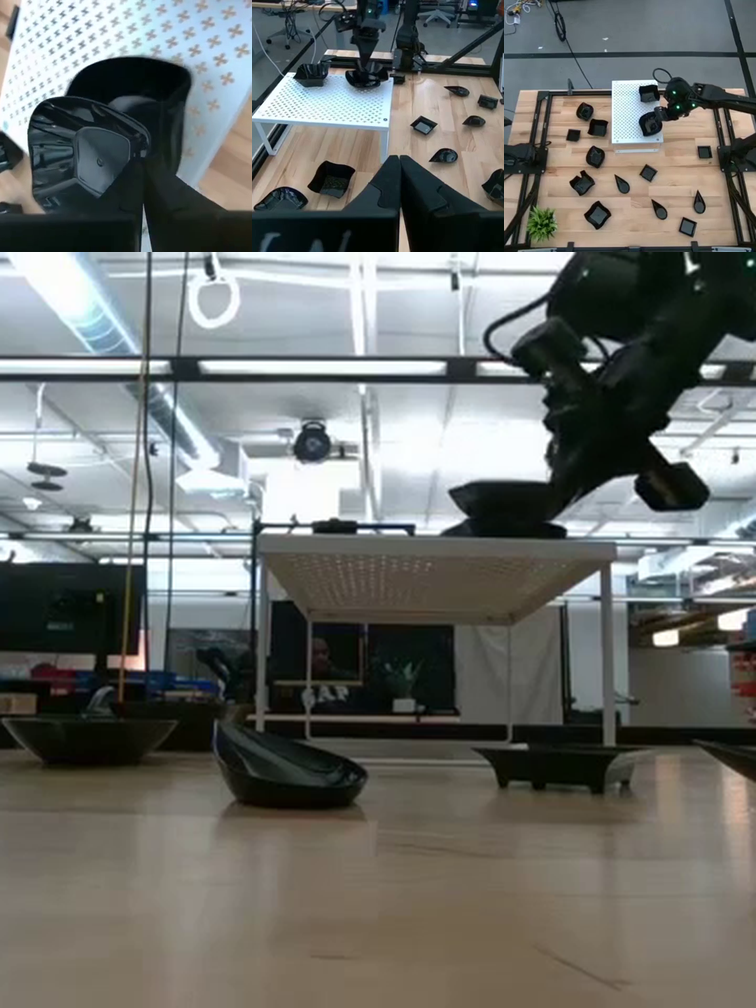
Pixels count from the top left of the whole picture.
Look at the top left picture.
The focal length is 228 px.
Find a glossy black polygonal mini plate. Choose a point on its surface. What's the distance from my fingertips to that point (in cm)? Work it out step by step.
Where the fingertips would meet: pixel (142, 166), depth ≈ 10.9 cm
Glossy black polygonal mini plate: pixel (88, 157), depth ≈ 11.9 cm
Forward = object depth − fingertip depth = 11.9 − 10.9 = 1.0 cm
Right of the fingertips ≈ -2.7 cm
Down from the fingertips ≈ -0.3 cm
Total distance = √(forward² + right² + down²) = √(1.0² + (-2.7)² + (-0.3)²) = 2.9 cm
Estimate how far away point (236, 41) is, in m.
0.119
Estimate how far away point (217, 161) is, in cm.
25.6
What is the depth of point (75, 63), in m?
0.182
